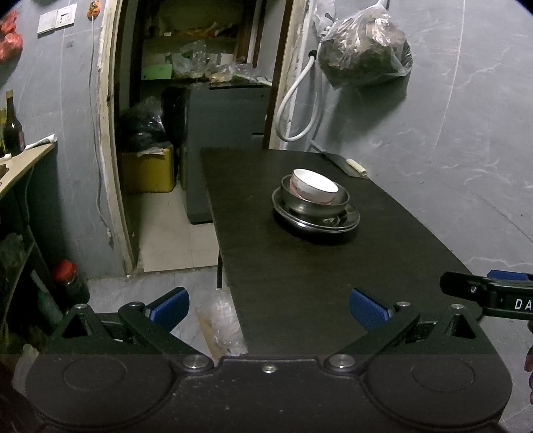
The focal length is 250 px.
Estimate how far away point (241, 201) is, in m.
0.48
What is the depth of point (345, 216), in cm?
44.3
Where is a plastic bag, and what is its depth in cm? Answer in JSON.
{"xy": [141, 125], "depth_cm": 154.4}
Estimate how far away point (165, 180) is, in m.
1.79
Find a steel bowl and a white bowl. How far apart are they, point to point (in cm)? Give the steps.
Steel bowl: at (302, 206), depth ≈ 40.8 cm
White bowl: at (313, 187), depth ≈ 39.9 cm
Difference across the image ≈ 3.6 cm
Depth difference = 40.8 − 39.9 = 0.9 cm
Total distance = √(difference across the image² + depth difference²) = √(3.6² + 0.9²) = 3.7 cm
